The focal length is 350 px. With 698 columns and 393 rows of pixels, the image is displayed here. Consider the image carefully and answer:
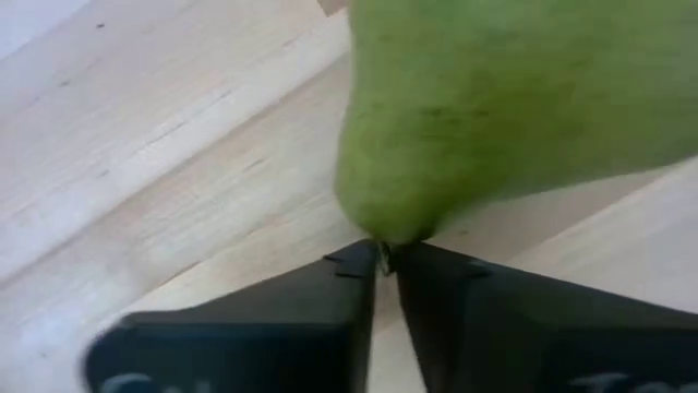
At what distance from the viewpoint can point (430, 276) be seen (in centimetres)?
7.4

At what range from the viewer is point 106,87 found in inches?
3.83

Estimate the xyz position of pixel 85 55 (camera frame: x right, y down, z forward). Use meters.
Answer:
(-0.074, -0.040, 0.097)

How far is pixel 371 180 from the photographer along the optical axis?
9.6 centimetres

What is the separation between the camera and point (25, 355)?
107 mm

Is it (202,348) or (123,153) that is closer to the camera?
(202,348)

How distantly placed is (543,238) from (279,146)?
0.254 feet

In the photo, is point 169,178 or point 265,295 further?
point 169,178

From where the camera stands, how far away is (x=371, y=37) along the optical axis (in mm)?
90

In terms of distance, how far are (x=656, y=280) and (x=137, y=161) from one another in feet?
0.482

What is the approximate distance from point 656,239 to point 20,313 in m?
0.185

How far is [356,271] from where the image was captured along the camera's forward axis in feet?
0.230

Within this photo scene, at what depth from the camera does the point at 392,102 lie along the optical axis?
3.59 inches

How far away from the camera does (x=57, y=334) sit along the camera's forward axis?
106 millimetres

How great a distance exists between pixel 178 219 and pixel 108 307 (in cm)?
3.5

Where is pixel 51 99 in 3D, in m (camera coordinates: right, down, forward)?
(-0.085, -0.028, 0.099)

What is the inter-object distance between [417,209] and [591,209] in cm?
4.8

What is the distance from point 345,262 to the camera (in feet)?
0.254

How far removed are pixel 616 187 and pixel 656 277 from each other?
2.7 centimetres

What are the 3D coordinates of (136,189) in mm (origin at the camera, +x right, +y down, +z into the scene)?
(-61, -3, 100)
